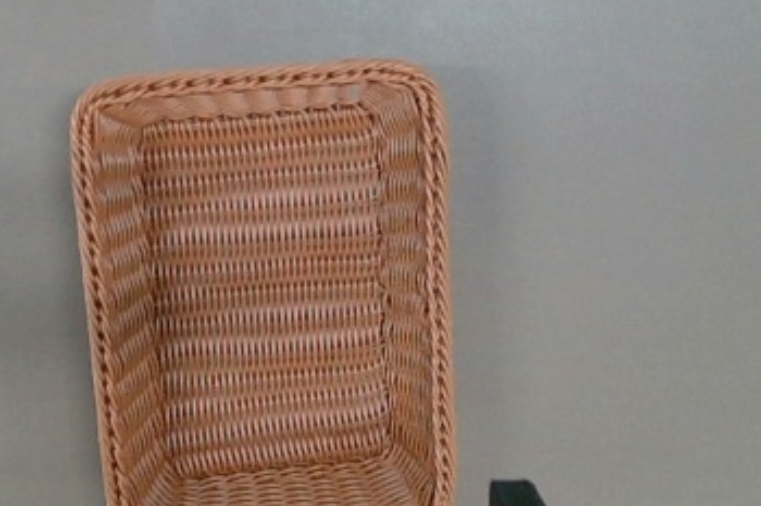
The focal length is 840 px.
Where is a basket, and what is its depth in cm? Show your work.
Location: (262, 209)
Edge pixels: (90, 323), (446, 297)
Apparent size = √((446 - 90)² + (323 - 297)²) = 357 px
Physical size ≈ 24.1 cm
Depth = focal length · physical size / apparent size = 840 · 24.1 / 357 = 56.7 cm
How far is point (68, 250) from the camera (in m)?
0.620
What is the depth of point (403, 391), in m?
0.628
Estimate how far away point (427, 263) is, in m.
0.572
